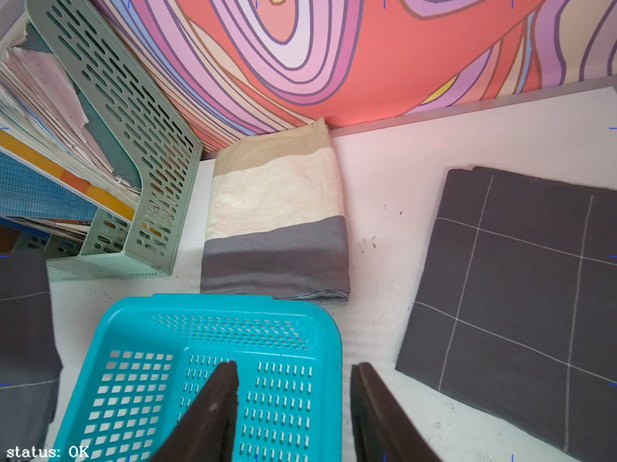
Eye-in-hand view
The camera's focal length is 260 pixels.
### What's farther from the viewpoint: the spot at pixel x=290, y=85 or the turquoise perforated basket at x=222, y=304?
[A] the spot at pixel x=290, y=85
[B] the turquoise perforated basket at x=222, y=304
A

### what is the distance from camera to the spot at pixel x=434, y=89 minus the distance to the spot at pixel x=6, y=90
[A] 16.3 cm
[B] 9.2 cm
A

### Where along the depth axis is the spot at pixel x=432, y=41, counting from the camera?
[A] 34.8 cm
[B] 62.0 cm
A

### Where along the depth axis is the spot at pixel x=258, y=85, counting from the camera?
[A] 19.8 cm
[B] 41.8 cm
B

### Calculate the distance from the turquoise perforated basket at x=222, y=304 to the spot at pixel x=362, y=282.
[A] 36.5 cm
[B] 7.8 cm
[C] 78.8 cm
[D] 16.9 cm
D

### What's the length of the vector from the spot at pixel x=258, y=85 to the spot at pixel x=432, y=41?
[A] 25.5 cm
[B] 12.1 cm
A

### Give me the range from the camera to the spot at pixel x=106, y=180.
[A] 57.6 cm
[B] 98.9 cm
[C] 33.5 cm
C

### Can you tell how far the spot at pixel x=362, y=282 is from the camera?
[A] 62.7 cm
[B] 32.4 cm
B

